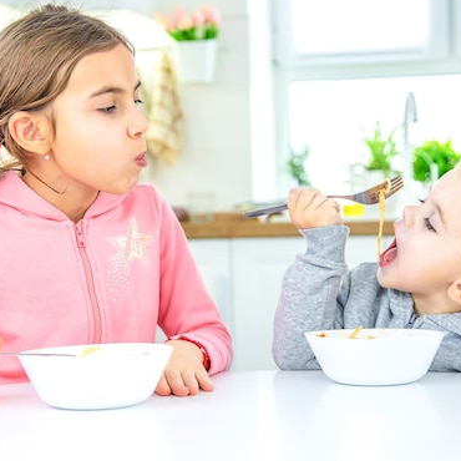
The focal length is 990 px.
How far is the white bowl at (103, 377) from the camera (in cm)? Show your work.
Edge pixels: (19, 361), (171, 352)
Physical size ~ 14.1 cm
Size in the image = sqrt((171 - 19)**2 + (361 - 352)**2) = 152 px
Depth = focal length * physical size / size in the image = 990 * 14.1 / 152 = 91.8 cm
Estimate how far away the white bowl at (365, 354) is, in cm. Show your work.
Edge pixels: (305, 337), (443, 337)
Physical size ~ 14.3 cm
Size in the image = 443 - 305 = 138 px
Depth = focal length * physical size / size in the image = 990 * 14.3 / 138 = 102.6 cm
